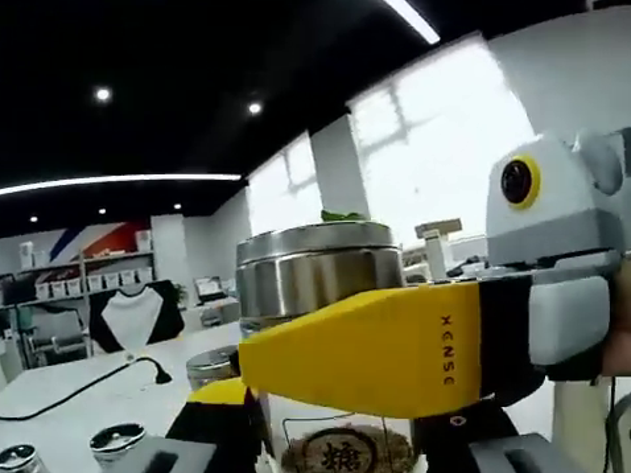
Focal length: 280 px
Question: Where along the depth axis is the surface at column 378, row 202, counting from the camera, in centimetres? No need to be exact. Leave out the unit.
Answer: 274

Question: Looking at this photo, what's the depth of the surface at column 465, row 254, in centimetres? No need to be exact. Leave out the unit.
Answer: 208

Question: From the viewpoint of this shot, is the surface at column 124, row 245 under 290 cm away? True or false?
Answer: False.

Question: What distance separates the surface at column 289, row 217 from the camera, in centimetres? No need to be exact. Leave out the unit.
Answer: 379

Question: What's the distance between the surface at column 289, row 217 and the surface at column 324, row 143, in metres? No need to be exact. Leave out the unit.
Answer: 1.13

